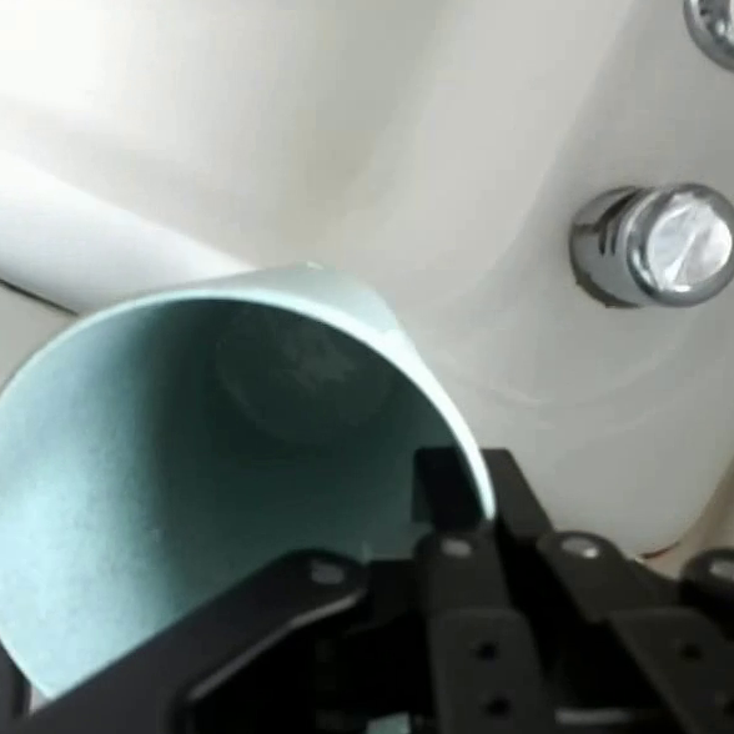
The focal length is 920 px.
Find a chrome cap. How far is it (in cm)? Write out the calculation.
Location: (669, 244)
Opposite edges: (655, 188), (658, 306)
Apparent size = sqrt((658 - 655)**2 + (306 - 188)**2) = 118 px
Real size ~ 3.9 cm
Distance = focal length * real size / apparent size = 920 * 3.9 / 118 = 30.4 cm
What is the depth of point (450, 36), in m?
0.51
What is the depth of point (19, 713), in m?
0.36
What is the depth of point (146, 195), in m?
0.52
